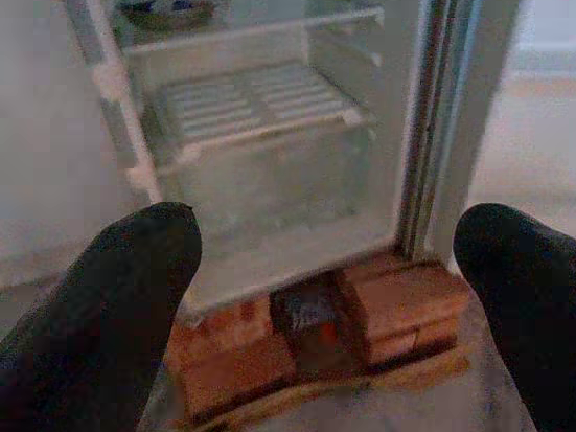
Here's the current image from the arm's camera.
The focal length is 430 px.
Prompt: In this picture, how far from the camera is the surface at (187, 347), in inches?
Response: 30.0 inches

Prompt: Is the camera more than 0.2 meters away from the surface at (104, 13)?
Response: yes

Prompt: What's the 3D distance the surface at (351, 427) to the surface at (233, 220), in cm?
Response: 42.6 centimeters

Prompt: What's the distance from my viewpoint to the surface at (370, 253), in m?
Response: 0.793 meters

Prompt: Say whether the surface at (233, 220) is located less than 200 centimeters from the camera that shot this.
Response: yes

